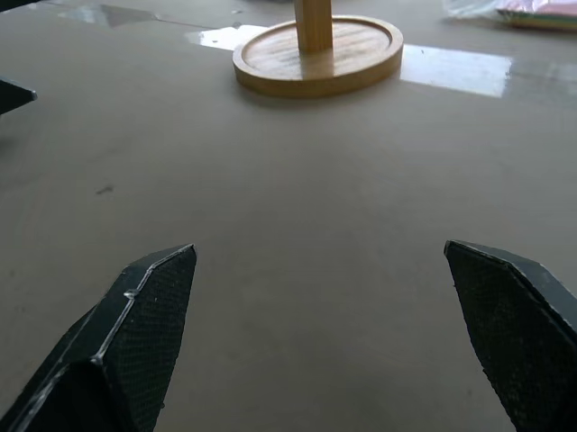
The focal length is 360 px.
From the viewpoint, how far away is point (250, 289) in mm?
139

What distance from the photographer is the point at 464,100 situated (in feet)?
0.754

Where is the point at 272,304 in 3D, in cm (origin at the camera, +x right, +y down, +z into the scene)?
(-0.4, 3.3, 13.3)

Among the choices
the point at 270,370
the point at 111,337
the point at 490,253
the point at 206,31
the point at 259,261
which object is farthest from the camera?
the point at 206,31

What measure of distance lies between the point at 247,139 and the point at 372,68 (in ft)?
0.360

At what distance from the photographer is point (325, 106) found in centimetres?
24.6

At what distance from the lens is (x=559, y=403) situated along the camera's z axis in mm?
61

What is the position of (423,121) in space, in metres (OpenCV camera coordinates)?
(0.085, -0.058, 0.217)

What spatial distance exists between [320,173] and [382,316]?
9.1 cm

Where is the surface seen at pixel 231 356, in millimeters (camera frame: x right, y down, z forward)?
(-17, 46, 117)

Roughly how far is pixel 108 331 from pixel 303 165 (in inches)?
5.95

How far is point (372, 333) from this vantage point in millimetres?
117

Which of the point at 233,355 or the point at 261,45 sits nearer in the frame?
the point at 233,355

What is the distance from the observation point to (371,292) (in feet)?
0.435

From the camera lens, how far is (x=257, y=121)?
9.50 inches

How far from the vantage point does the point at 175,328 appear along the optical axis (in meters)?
0.086

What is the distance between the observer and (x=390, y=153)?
0.646 feet

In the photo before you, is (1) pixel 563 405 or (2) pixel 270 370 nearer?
(1) pixel 563 405

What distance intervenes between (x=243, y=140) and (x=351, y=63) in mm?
107

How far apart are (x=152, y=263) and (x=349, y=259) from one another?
0.088m

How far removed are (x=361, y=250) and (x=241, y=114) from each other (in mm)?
147

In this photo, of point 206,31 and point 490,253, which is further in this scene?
point 206,31

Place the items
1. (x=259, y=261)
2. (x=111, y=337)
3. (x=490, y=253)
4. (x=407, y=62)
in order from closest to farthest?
(x=111, y=337), (x=490, y=253), (x=259, y=261), (x=407, y=62)
